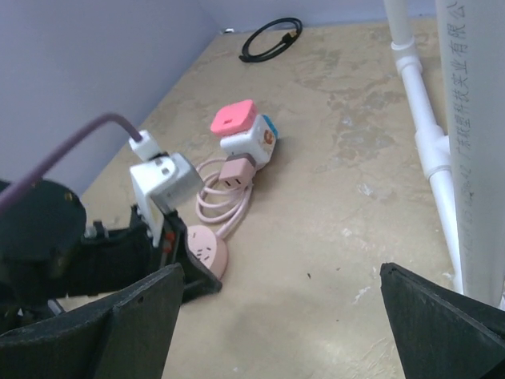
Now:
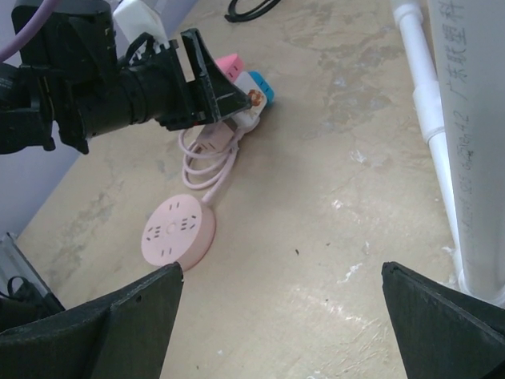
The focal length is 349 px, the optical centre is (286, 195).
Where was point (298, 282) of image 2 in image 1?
[310, 304]
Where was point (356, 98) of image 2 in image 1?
[363, 137]
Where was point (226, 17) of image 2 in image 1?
[240, 57]
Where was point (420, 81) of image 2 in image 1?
[421, 125]
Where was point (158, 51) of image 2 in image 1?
moved
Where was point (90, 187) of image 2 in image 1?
[105, 211]
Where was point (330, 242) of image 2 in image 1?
[340, 267]
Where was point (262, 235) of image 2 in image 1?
[275, 259]
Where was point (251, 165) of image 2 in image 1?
[265, 195]
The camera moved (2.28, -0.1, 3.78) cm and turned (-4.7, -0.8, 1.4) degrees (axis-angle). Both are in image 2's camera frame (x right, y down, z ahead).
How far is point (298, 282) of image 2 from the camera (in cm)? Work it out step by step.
In image 1: (310, 304)
Lens distortion: small
With the camera's turn undone = (310, 304) rotated by (4.7, 0.8, -1.4) degrees = (317, 273)
Shift in x = 317 - 298 = 19 px
Pixels from centre = 317 - 286 = 31 px
Depth = (focal length * move right - pixels from centre * move ahead) / shift = (349 * 2.28 - 31 * 3.78) / 19 = (795.72 - 117.18) / 19 = 678.54 / 19 = 35.7 cm
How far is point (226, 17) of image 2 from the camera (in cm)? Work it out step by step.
In image 1: (240, 57)
Lens distortion: small
With the camera's turn undone = (240, 57) rotated by (4.7, 0.8, -1.4) degrees = (240, 24)
Shift in x = 240 - 226 = 14 px
Pixels from centre = 240 - 286 = -46 px
Depth = (focal length * move right - pixels from centre * move ahead) / shift = (349 * 2.28 - (-46) * 3.78) / 14 = (795.72 - (-173.88)) / 14 = 969.6 / 14 = 69.3 cm
